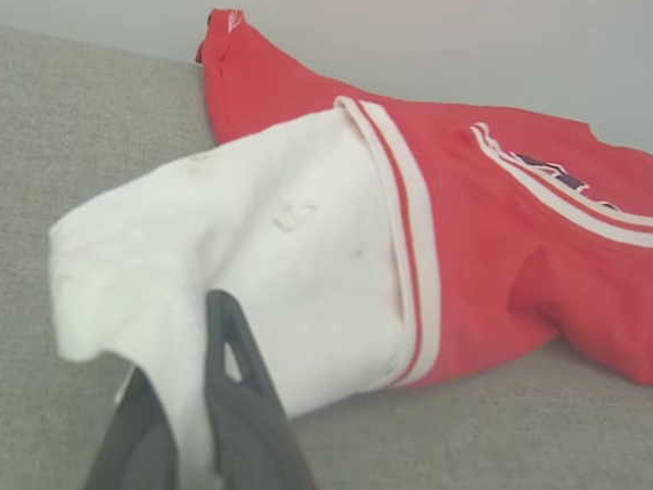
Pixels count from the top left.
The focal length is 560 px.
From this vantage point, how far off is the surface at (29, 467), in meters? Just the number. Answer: 0.123
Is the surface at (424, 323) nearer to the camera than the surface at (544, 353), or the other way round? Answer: surface at (424, 323)
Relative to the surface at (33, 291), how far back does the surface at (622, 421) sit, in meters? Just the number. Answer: 0.061
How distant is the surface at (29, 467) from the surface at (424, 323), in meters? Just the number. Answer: 0.113
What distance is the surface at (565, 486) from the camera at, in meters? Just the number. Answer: 0.188
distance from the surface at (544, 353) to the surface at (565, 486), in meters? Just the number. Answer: 0.055
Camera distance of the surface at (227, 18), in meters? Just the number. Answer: 0.364
